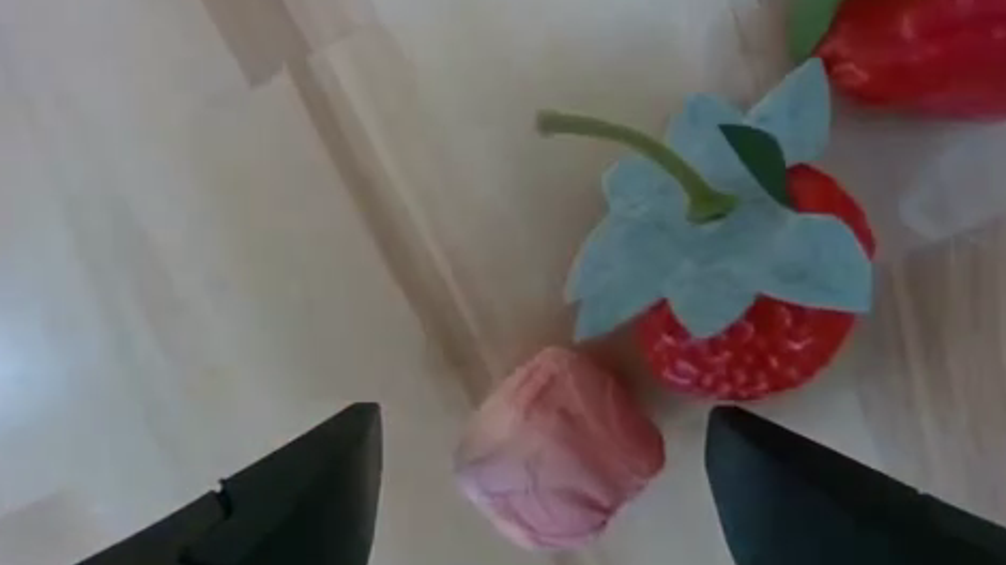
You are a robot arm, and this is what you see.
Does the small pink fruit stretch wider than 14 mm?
yes
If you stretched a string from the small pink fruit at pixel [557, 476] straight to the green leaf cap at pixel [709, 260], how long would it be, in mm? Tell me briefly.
About 38 mm apart.
